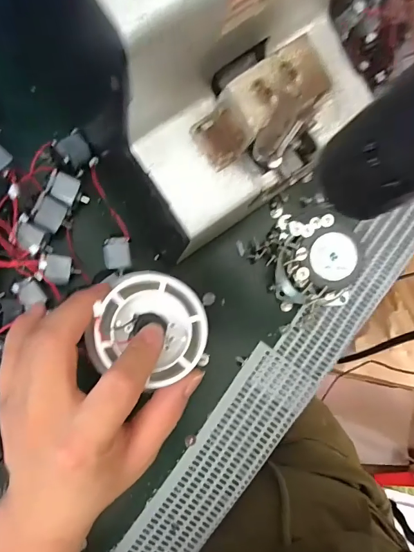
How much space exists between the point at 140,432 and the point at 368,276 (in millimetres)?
208

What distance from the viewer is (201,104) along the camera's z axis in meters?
0.214

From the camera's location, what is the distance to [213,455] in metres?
0.262

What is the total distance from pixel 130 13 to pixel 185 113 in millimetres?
72

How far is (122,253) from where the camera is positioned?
262 millimetres

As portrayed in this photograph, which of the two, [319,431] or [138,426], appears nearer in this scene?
[138,426]

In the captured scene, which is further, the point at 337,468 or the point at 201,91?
the point at 337,468

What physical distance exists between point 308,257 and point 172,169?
11.3cm

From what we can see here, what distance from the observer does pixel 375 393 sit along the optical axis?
0.945 meters

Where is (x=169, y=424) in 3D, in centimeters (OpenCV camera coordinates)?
(-1.9, 7.6, 18.7)

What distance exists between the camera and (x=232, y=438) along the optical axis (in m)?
0.266

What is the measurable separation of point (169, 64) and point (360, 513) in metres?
0.326

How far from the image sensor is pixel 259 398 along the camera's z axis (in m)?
0.275

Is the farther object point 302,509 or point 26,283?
point 302,509

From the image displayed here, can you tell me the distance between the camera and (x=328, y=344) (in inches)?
11.44

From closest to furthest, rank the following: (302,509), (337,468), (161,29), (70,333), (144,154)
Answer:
(161,29) < (70,333) < (144,154) < (302,509) < (337,468)

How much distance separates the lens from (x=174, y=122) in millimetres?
210

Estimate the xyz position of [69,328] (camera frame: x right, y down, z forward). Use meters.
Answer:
(-0.063, 0.024, 0.171)

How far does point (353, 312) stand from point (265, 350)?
71mm

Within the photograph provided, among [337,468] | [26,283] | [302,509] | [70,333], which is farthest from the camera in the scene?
[337,468]

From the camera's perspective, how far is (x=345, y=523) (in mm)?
287

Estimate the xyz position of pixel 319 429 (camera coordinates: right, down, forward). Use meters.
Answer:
(0.113, 0.156, 0.386)

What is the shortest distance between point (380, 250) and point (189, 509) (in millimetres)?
234
